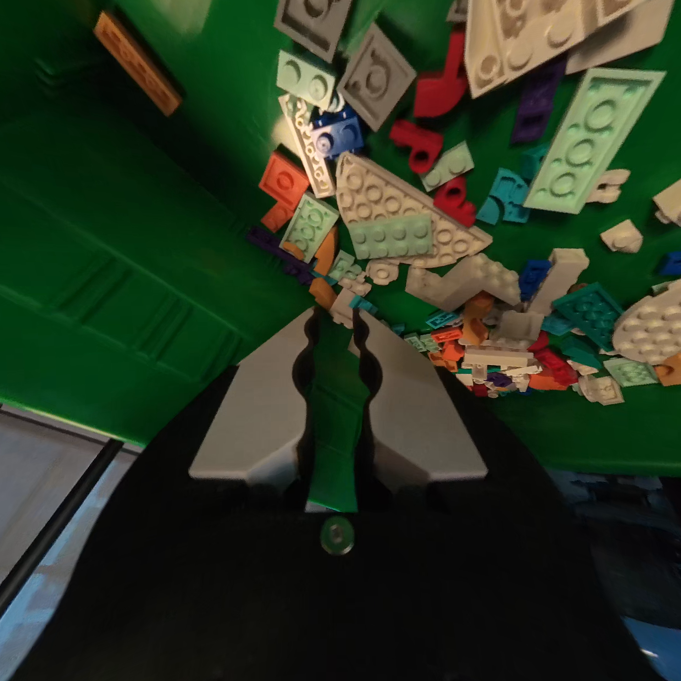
Could you check if the point at 223,118 is closer to the camera than 20 centimetres?
yes
What's the camera's distance to the point at 320,225, in centimeters? No need to be exact.
Roughly 12 centimetres from the viewpoint.
How far does the camera sit from the point at 86,100, in centimeters? No need to be exact.
Looks like 10 centimetres.
